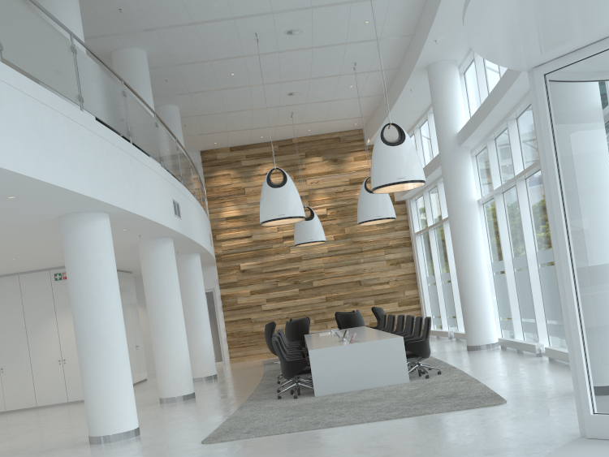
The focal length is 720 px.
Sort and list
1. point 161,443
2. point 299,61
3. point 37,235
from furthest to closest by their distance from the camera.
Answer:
point 299,61
point 37,235
point 161,443

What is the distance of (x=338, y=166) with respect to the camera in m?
22.8

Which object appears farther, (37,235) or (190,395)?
(190,395)

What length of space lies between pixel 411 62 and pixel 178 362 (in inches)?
319

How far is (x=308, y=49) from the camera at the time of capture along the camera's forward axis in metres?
15.3

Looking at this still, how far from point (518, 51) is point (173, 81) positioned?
38.4ft

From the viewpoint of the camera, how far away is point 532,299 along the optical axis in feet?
41.5

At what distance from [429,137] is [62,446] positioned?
13.5 m

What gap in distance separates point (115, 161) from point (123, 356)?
105 inches

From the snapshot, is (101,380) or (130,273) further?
(130,273)

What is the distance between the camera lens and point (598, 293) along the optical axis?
5.68 metres

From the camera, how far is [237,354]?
73.1ft

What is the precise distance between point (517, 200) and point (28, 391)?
11.4 meters

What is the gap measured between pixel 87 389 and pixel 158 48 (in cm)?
725

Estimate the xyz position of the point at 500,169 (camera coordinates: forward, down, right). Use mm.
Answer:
(14346, -1177, 3905)

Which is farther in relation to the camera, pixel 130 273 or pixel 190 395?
pixel 130 273

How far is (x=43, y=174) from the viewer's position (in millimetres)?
7729

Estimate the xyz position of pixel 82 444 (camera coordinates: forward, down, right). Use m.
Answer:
(9.69, 2.93, -3.02)

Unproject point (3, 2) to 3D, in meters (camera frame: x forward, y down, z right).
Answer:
(7.67, -2.26, -3.03)

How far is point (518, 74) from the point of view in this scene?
10.6 m

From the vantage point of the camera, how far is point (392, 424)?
25.4 feet

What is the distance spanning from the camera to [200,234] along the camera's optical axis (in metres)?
16.4

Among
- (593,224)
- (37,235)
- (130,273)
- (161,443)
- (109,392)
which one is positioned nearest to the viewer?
(593,224)
